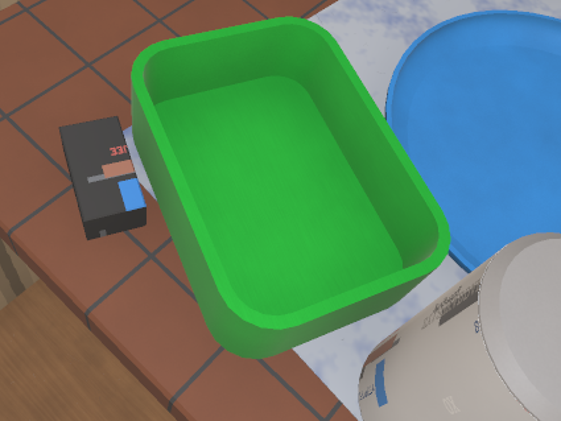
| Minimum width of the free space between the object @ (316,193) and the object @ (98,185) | 0.3 inches |
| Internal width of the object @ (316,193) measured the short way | 4.0 inches |
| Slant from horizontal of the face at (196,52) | 90° |
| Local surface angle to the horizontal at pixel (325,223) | 0° |
